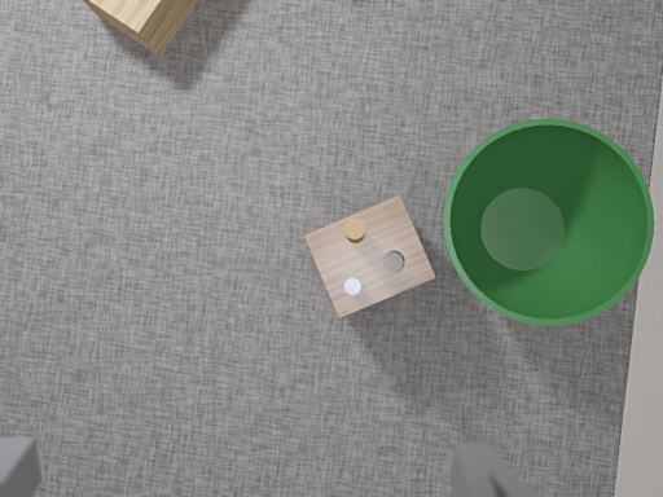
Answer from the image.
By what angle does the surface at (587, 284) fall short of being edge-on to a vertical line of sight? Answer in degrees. 26 deg.
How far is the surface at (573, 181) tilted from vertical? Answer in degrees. 33 deg.
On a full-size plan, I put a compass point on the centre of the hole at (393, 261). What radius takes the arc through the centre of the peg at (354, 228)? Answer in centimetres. 3.0 centimetres.
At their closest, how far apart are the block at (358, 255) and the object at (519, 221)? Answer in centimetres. 1.3 centimetres.
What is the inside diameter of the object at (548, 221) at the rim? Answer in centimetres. 12.2 centimetres.
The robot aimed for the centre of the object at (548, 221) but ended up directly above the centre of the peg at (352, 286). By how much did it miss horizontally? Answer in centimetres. 12.8 centimetres.
